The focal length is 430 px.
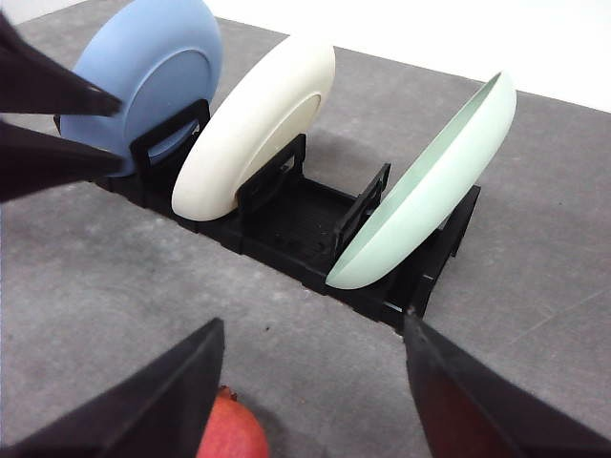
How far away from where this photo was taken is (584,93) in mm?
606

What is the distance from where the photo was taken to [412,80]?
66.3 cm

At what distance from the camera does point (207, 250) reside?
1.350 ft

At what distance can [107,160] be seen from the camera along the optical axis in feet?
0.62

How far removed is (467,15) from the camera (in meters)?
0.62

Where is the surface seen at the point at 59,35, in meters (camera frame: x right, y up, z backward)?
(-0.443, 0.335, -0.755)

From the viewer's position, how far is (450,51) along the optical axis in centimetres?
66.6

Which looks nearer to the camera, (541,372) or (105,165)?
(105,165)

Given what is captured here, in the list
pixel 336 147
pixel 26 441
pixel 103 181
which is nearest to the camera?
pixel 26 441

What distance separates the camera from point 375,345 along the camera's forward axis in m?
0.34

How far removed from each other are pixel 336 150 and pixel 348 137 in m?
0.03

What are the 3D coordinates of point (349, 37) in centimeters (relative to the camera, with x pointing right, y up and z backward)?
(6.1, 32.3, -73.6)

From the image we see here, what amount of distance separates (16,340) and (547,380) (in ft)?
1.34

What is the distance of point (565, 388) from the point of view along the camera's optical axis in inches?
12.65

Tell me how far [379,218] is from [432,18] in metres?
0.43

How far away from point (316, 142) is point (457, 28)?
0.30 meters

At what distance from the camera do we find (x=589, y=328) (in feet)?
1.17

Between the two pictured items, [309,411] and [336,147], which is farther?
[336,147]

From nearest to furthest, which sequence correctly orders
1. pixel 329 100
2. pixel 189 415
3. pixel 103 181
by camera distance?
pixel 189 415, pixel 103 181, pixel 329 100

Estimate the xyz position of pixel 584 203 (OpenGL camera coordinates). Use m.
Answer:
(0.292, 0.026, -0.468)

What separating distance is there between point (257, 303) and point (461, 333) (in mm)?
171

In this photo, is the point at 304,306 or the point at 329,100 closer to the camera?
the point at 304,306

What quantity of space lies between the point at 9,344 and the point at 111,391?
0.33 meters
